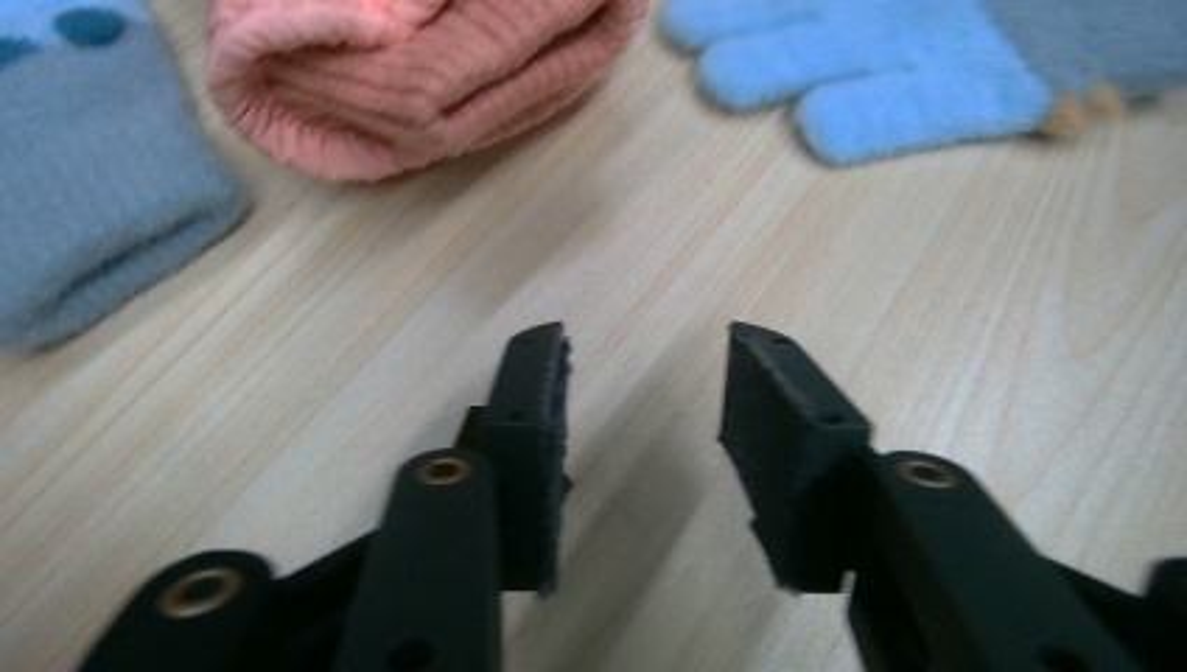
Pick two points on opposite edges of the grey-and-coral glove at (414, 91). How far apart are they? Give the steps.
Actual span: about 7.6 cm
Opposite edges: (211, 91), (586, 91)
Apparent span = 586 - 211 = 375 px
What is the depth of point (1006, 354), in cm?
13.3
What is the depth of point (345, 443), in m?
0.122
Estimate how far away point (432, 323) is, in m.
0.132
